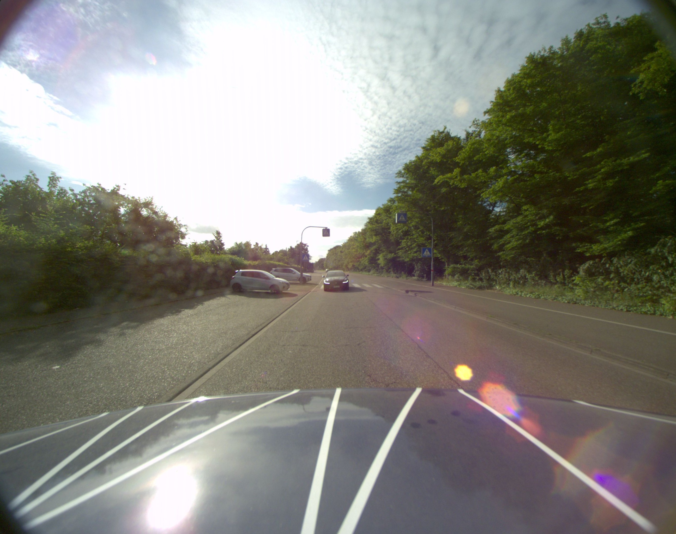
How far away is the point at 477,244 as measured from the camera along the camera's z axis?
1670cm

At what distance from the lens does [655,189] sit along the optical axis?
335 inches

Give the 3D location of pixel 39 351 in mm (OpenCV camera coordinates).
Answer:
(-6017, 1646, 4760)

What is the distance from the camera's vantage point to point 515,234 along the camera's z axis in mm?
13074

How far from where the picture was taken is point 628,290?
882 cm

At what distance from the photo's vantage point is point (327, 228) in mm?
25240

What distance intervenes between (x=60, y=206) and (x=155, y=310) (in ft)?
28.5

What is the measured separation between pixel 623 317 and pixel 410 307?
6.32 metres

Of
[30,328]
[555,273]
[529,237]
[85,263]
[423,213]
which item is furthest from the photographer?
[423,213]

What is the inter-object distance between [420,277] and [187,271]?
23.9 metres

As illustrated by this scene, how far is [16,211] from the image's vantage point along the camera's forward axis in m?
10.2

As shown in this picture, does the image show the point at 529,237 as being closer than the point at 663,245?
No

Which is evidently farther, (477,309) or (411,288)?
(411,288)

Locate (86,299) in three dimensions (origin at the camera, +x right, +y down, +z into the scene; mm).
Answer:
(-8760, 1026, 8238)

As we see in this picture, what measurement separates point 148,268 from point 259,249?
21.5 m

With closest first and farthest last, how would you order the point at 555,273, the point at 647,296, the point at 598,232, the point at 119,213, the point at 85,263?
1. the point at 647,296
2. the point at 85,263
3. the point at 598,232
4. the point at 555,273
5. the point at 119,213

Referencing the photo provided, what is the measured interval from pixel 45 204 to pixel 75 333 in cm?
1025

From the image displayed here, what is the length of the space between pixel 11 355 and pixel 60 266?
13.6ft

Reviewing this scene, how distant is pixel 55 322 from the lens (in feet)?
22.4

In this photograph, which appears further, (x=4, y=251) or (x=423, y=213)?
(x=423, y=213)

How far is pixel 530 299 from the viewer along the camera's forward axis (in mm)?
10950

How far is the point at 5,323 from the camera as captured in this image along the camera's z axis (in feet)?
20.8

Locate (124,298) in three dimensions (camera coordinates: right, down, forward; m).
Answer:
(-9.01, 1.20, 9.97)
